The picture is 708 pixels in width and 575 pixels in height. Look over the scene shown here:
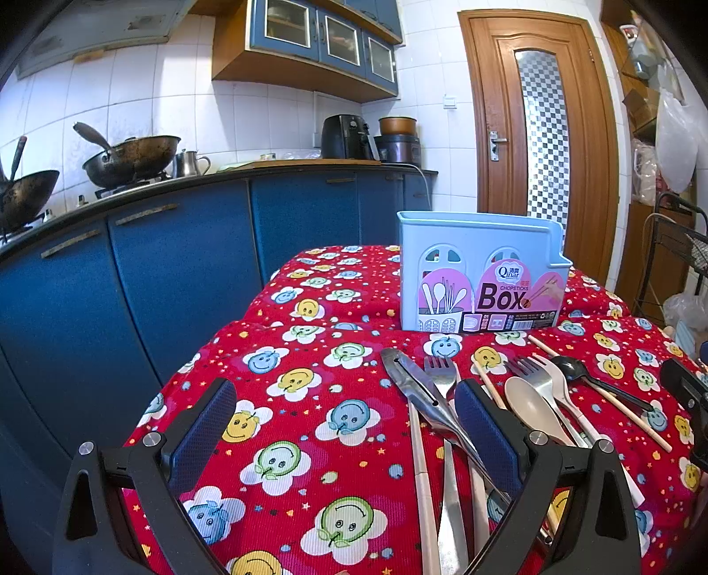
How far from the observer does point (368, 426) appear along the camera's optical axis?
0.525 ft

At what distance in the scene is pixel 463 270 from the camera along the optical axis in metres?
0.225

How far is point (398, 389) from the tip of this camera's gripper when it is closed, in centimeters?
7.2

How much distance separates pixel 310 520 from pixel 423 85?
6.275 feet

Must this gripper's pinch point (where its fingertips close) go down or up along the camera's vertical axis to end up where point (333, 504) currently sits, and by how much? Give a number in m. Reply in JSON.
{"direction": "down", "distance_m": 0.067}

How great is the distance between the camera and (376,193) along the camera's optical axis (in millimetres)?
1082

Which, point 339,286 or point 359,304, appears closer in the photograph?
point 359,304

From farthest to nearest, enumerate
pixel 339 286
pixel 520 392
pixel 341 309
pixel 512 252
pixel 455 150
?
pixel 455 150 → pixel 339 286 → pixel 341 309 → pixel 512 252 → pixel 520 392

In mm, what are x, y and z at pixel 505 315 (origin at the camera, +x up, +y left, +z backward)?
(-12, -156, -238)

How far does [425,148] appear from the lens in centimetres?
144.4

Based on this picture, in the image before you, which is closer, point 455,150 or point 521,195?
point 521,195

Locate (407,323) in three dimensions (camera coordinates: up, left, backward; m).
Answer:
(-0.020, -0.059, -0.267)

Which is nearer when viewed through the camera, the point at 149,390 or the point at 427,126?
the point at 149,390

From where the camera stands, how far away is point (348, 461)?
0.137m

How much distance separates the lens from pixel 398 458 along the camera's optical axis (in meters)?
0.136

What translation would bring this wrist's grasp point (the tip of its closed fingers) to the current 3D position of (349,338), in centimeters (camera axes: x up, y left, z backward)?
(0.2, -0.2, -12.5)

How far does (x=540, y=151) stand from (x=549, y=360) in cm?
149.2

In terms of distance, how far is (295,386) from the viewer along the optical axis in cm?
19.8

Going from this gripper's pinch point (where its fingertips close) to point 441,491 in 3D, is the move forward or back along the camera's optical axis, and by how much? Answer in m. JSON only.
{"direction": "back", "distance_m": 0.018}

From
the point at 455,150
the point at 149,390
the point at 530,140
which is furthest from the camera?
the point at 455,150

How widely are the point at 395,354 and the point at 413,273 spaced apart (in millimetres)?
75

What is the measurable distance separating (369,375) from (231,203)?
1.975 feet

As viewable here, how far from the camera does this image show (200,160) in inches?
33.39

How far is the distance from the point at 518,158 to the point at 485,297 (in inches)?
56.82

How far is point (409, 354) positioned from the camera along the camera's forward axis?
0.226 m

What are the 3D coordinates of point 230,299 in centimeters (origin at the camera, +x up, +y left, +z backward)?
(0.9, 31.4, -68.7)

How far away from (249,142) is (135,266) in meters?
0.898
